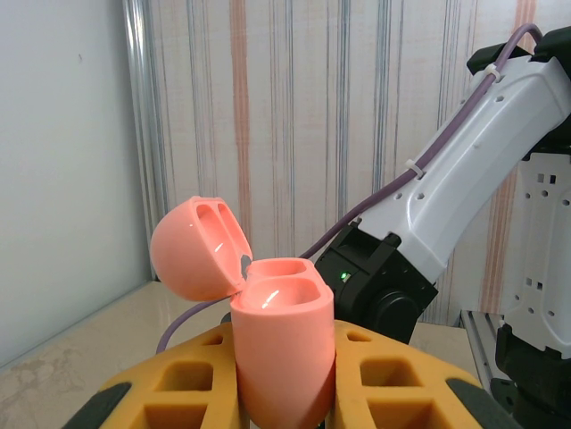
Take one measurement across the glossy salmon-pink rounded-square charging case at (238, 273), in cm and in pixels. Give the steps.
Actual size ≈ 5.0 cm
Endpoints: (190, 199), (328, 411)
Size in pixels = sqrt((328 - 190)^2 + (411 - 199)^2) = 253 px
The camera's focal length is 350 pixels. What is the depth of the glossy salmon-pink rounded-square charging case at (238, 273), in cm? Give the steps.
Depth = focal length * actual size / size in pixels = 350 * 5.0 / 253 = 6.9 cm
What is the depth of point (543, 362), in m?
0.349
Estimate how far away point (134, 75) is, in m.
0.819
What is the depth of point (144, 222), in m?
0.954
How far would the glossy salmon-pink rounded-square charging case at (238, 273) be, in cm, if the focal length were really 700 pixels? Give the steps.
Depth = focal length * actual size / size in pixels = 700 * 5.0 / 253 = 13.8 cm
